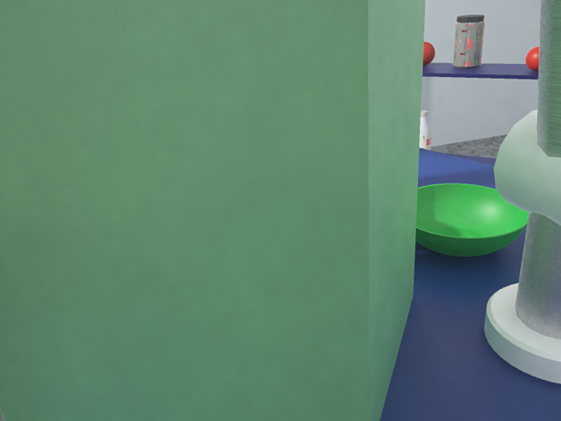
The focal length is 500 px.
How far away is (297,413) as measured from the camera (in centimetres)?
32.6

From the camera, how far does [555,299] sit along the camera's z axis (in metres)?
0.492

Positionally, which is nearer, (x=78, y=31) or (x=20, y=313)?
(x=78, y=31)

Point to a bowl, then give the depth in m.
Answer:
[465,219], 0.806 m

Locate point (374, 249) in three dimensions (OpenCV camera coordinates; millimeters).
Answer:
(70, 29, 370)

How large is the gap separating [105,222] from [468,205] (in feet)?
2.326

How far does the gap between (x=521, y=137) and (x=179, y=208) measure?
1.243 ft

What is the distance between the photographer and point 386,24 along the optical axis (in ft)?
1.098

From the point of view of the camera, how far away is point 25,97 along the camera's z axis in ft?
0.608

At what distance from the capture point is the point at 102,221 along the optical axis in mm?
216

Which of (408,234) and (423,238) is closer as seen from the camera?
(408,234)

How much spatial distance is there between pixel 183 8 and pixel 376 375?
0.346m

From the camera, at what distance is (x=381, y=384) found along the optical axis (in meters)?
0.466

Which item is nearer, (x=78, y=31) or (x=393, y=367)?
(x=78, y=31)

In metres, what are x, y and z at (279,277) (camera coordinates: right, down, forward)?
(-0.001, 0.037, 0.279)

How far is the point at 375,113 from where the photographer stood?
1.075 ft

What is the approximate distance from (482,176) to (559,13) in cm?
63.2

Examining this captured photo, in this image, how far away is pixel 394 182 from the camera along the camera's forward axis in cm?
42.5
